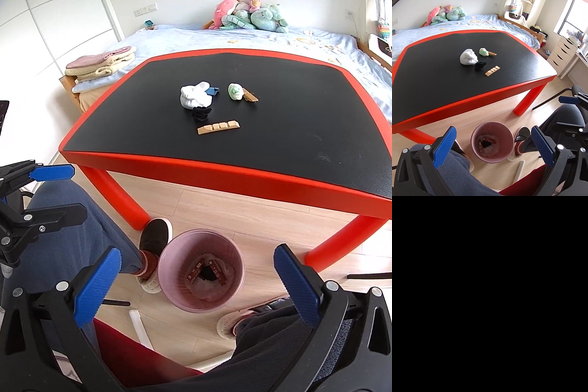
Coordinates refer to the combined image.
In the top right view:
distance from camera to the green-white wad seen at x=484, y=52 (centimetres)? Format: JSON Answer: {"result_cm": 29.5}
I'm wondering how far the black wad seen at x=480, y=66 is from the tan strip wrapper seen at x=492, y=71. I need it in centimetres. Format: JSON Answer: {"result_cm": 3.8}
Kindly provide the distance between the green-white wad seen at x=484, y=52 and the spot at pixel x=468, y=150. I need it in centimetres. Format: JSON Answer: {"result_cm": 56.7}
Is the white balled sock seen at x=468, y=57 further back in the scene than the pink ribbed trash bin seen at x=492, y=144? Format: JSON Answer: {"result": false}
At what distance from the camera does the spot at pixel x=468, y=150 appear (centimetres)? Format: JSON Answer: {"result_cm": 52.8}
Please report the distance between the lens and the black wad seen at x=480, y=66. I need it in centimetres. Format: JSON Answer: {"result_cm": 24.7}
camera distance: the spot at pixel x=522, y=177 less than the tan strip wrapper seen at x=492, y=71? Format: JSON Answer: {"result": false}
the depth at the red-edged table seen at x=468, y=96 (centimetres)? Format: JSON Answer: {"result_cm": 20.3}
